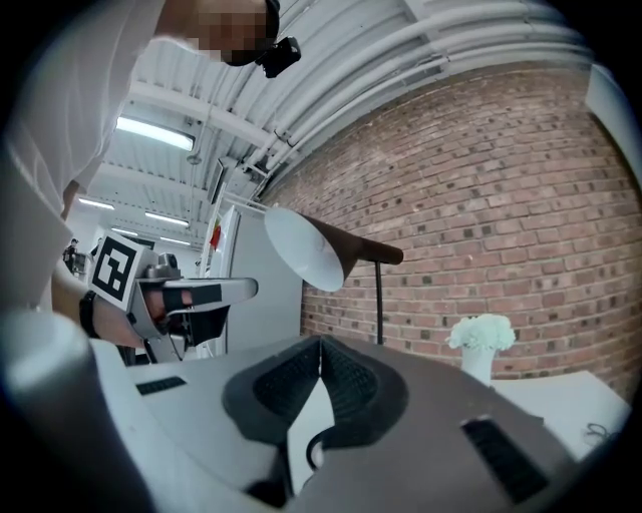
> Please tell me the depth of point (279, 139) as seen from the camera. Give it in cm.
Looks like 134.5cm.
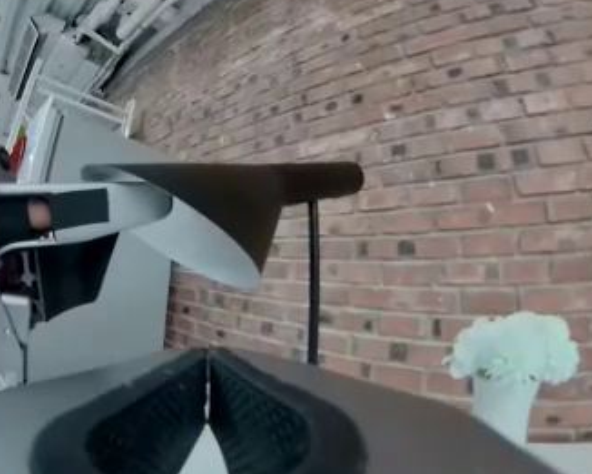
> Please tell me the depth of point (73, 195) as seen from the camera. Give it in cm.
Looks like 10.6cm.
